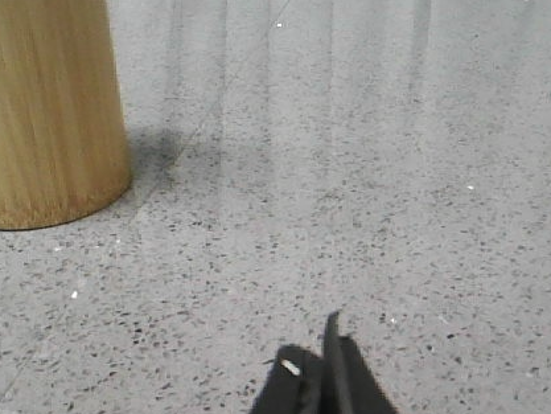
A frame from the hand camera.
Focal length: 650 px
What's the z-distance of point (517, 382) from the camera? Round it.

Point (517, 382) sits about 20cm away.

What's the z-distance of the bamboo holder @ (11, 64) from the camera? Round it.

The bamboo holder @ (11, 64) sits about 24cm away.

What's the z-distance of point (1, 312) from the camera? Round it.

Point (1, 312) sits about 23cm away.

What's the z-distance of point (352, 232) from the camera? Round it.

Point (352, 232) sits about 27cm away.

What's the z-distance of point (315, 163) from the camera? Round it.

Point (315, 163) sits about 33cm away.

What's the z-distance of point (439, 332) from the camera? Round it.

Point (439, 332) sits about 22cm away.

